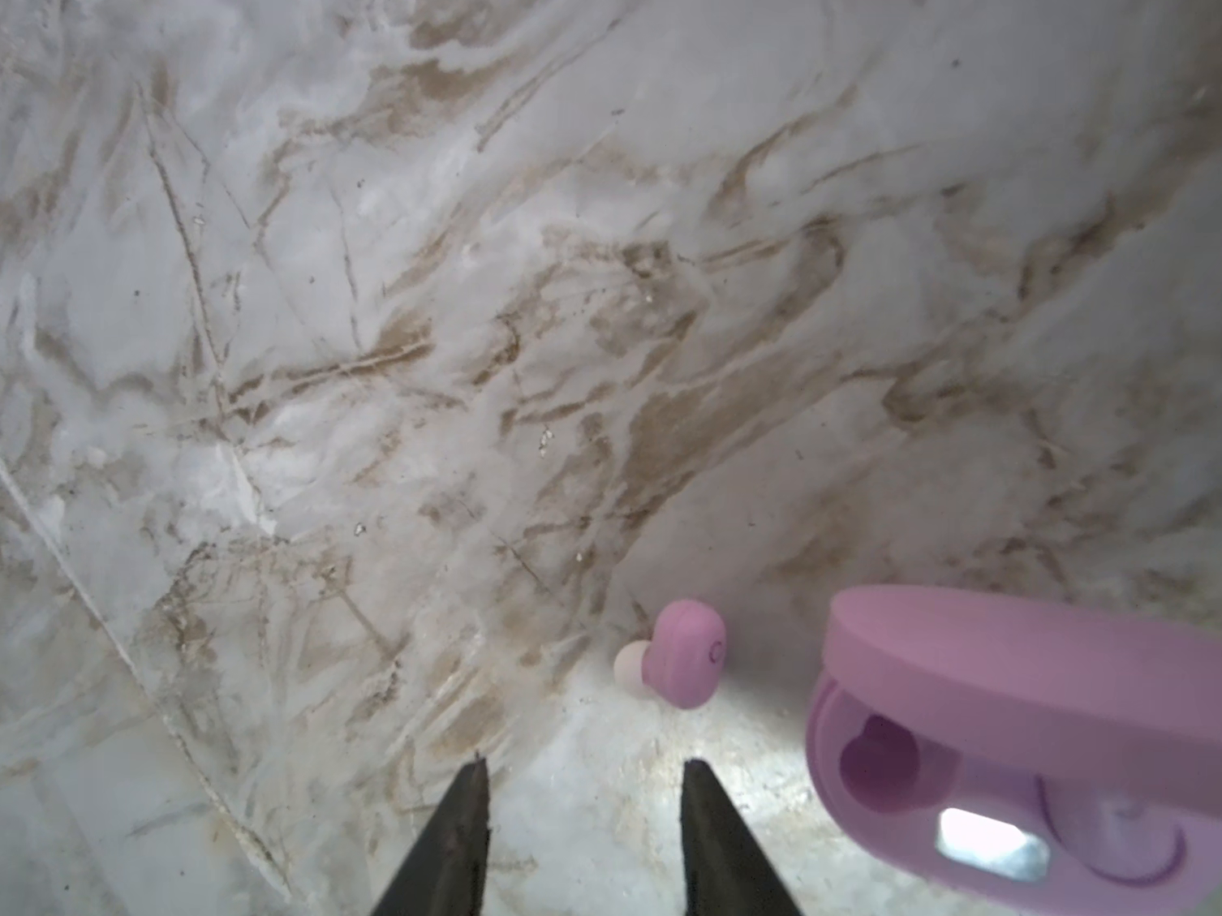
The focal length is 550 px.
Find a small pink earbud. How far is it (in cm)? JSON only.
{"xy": [670, 666], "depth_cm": 11.3}
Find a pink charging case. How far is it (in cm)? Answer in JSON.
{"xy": [1048, 754], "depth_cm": 5.9}
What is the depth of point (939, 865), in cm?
9.5
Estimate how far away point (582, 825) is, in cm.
13.9
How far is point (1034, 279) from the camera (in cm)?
9.8
